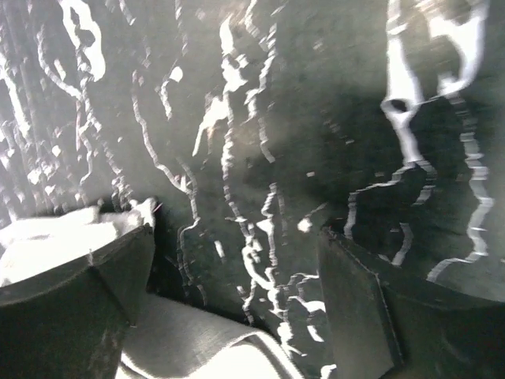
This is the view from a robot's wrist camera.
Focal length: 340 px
If I wanted my jaws lined up with the grey cloth at 179,337, how far would I slide sideways? 3.6 cm left
